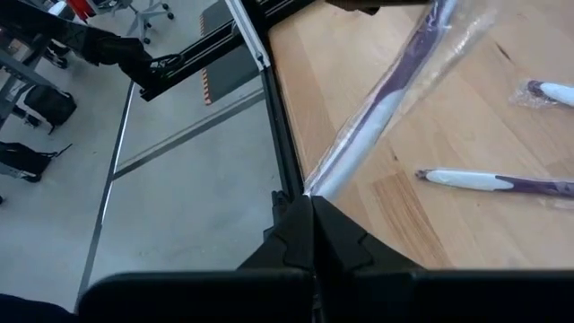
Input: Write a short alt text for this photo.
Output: Gripper near wrapped purple-and-white items on a wooden table
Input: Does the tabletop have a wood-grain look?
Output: Yes, the tabletop has a light wood-grain look.
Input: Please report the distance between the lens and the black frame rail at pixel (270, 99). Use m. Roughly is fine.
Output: 0.4 metres.
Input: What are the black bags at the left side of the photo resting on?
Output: The grey floor
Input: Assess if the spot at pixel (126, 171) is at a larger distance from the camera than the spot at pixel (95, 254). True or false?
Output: True.
